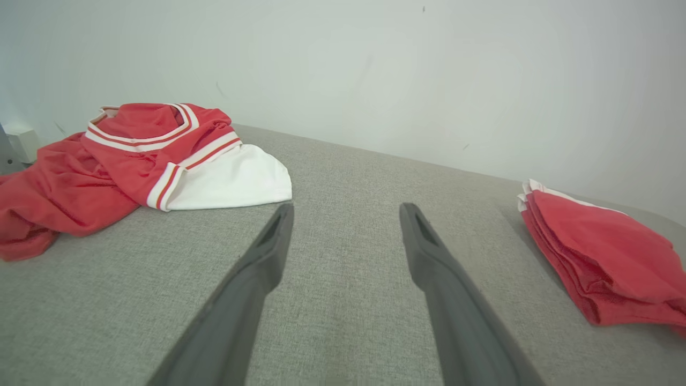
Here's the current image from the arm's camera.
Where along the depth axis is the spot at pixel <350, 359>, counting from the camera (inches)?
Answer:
6.6 inches
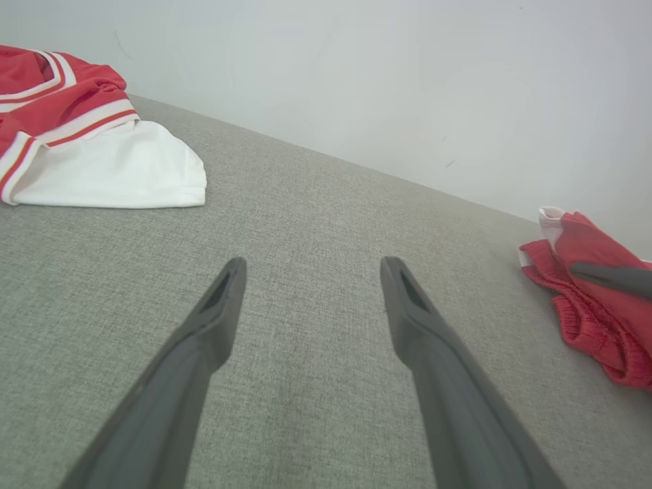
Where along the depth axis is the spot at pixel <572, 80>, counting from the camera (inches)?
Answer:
20.8 inches
